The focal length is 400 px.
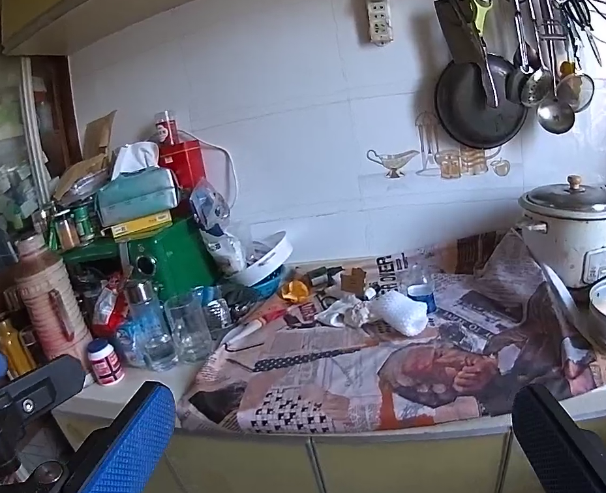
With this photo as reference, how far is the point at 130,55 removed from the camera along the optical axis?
0.97m

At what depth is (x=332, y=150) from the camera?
37.35 inches

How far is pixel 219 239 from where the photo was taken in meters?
0.88

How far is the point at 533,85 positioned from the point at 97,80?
1155mm

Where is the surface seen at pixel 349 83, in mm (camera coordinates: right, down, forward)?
(104, -384, 887)

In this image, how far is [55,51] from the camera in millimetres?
909

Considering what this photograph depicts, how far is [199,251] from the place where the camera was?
0.94m

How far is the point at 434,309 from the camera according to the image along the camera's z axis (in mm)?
766

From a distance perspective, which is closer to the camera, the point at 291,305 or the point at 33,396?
the point at 33,396

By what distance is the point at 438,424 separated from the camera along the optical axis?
19.44 inches

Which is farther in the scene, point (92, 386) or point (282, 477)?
point (92, 386)

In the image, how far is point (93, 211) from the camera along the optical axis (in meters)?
0.88

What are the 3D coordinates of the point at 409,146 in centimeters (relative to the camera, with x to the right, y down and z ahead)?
(24.9, -24.0, 90.8)

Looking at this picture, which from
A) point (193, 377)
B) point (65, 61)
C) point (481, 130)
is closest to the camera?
point (193, 377)

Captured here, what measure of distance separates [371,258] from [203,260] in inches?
16.54

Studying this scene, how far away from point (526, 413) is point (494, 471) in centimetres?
60.7

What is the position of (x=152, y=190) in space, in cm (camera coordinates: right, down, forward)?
(-34.3, -13.0, 86.1)

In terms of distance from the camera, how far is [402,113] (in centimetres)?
88.5

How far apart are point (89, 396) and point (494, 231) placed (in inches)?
39.27

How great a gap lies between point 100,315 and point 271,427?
1.365 feet

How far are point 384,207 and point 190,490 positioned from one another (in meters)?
0.80

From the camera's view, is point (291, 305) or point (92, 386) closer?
point (92, 386)

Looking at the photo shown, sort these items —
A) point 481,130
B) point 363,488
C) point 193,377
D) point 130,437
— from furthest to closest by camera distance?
point 481,130 > point 193,377 > point 363,488 > point 130,437
